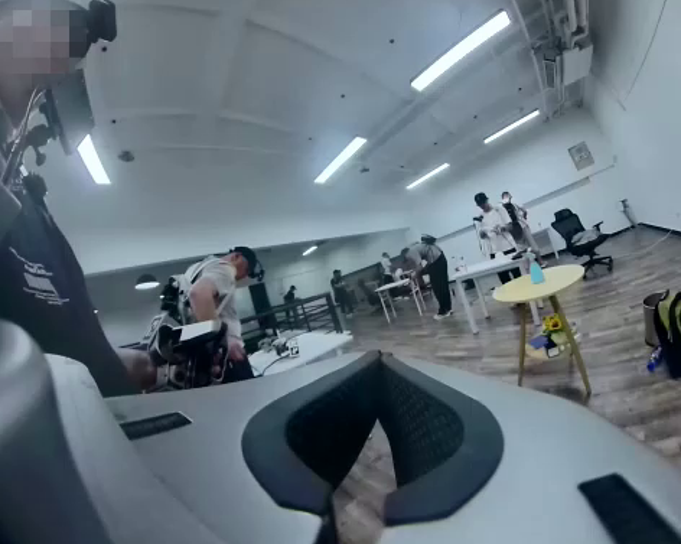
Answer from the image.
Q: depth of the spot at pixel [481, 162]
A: 502.9 cm.
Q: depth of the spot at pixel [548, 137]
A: 335.7 cm.
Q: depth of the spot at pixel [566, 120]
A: 283.4 cm.
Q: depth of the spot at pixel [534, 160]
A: 385.9 cm.
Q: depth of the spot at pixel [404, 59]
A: 224.1 cm.
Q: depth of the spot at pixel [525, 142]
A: 386.8 cm.
